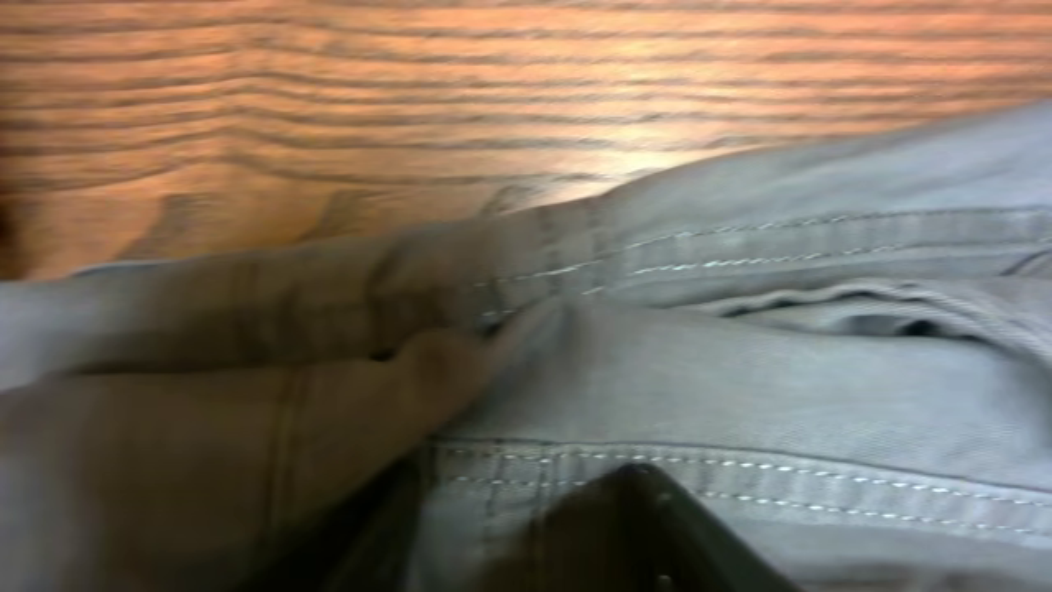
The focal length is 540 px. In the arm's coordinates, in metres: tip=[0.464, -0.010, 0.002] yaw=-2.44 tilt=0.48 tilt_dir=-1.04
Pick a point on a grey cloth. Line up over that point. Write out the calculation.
Grey cloth: pixel (758, 323)
Going straight down, the gripper lands at: (523, 486)
Error right in the image: about 0.043 m
Error up in the image: about 0.029 m
Image right, in the arm's axes = (cos(yaw), sin(yaw)) = (cos(-2.44), sin(-2.44)) = (-0.764, -0.645)
Image up, in the arm's axes = (-sin(yaw), cos(yaw)) = (0.645, -0.764)
Move = error right * image right + error up * image up = 0.043 * (-0.764, -0.645) + 0.029 * (0.645, -0.764) = (-0.014, -0.050) m
Goal = tip + move = (0.464, -0.010) + (-0.014, -0.050) = (0.450, -0.060) m
Distance to move = sqrt((-0.014)^2 + (-0.050)^2) = 0.052 m
Lined up to begin with (within 0.02 m)? 0.052 >= 0.02, so no
